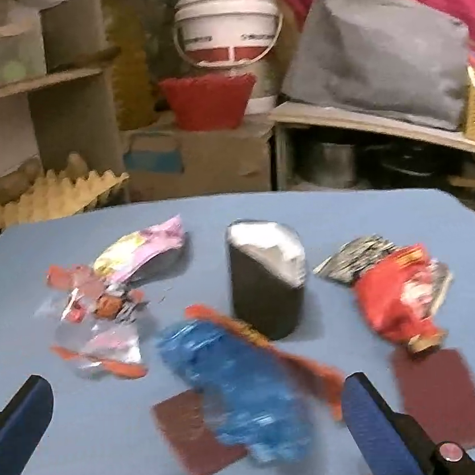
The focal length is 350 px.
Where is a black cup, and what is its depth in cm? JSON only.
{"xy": [265, 282], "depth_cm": 23.1}
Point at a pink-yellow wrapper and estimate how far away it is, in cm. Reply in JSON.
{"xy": [138, 248], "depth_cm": 33.0}
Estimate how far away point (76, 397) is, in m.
0.23
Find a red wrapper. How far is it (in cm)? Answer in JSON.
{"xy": [400, 299], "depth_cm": 22.5}
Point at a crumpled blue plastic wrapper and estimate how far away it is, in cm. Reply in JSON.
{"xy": [240, 396], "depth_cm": 15.3}
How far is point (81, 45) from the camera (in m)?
0.62
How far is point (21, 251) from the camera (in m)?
0.43
